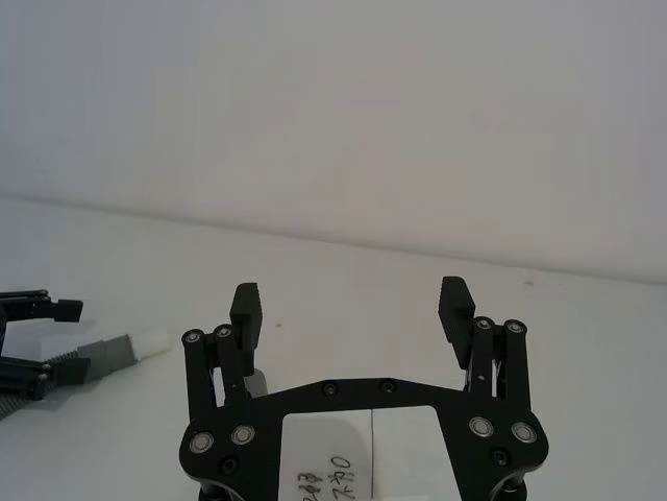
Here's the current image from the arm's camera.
Measured in 3D, the distance from the point at <133, 246> to the point at <176, 208> is 8 centimetres.
The distance from the camera to the point at <133, 246> is 45 centimetres.
Along the camera's viewing axis, the point at <176, 208> is 51 centimetres out.
The photo places the point at <145, 300> at a depth of 38 centimetres.
The depth of the point at <181, 376> is 31 centimetres.
In the depth comparison of the point at <105, 468> and the point at <373, 162>, the closer one is the point at <105, 468>.
